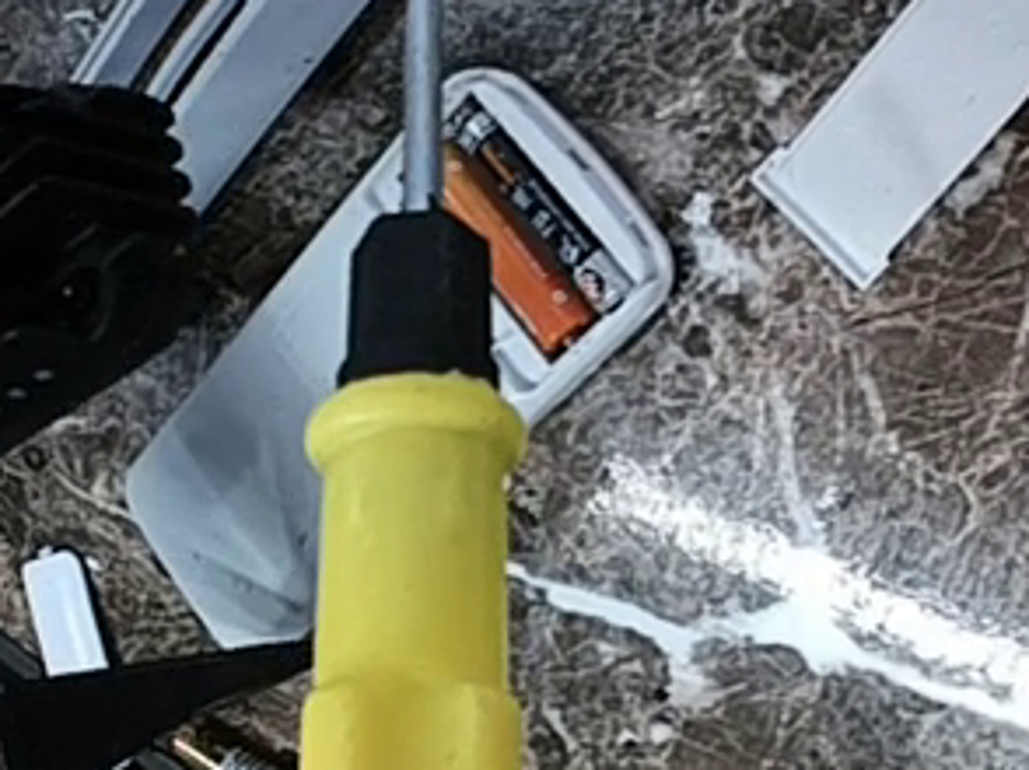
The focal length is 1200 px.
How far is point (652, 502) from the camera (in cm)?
21.5
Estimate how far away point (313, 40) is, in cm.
22.5
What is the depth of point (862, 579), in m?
0.20
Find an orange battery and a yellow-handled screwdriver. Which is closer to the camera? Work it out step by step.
Orange battery: at (537, 288), depth ≈ 20.6 cm
Yellow-handled screwdriver: at (411, 750), depth ≈ 8.2 cm
Depths: 8.2 < 20.6
Answer: yellow-handled screwdriver
